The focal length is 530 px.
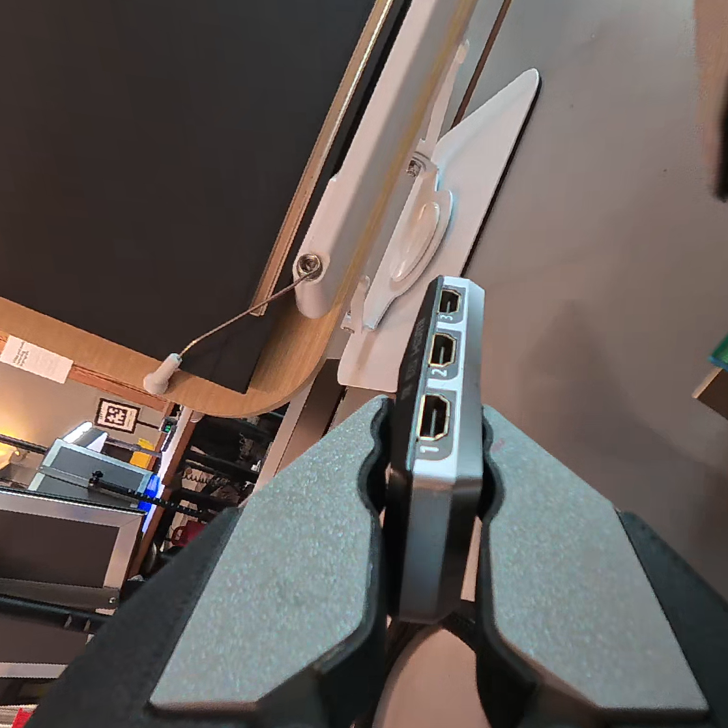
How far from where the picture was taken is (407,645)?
212 mm

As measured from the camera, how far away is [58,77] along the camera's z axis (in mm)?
304

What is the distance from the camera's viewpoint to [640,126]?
233 millimetres

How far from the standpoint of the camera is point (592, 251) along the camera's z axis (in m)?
0.22

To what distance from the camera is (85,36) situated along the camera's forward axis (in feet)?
1.00

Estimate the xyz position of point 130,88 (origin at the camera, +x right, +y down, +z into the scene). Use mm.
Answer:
(-104, -122, 292)

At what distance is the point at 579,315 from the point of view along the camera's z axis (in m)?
0.21

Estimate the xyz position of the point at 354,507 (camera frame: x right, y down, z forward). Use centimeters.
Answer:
(-0.1, 2.7, 9.2)

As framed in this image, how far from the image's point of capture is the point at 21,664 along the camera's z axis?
653 millimetres

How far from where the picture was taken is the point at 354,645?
0.07 metres

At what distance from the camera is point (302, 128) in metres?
0.27

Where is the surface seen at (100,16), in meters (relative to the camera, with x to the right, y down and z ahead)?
(-0.121, -0.159, 0.308)
